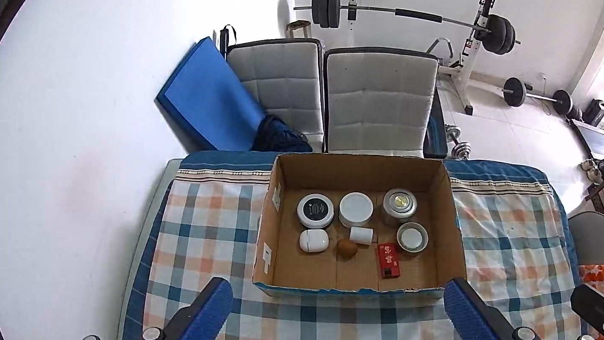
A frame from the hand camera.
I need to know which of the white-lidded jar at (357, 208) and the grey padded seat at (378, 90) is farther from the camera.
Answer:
grey padded seat
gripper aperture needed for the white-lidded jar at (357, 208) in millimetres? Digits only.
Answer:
67
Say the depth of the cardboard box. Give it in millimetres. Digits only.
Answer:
478
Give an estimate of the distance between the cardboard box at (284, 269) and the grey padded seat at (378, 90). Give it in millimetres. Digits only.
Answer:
680
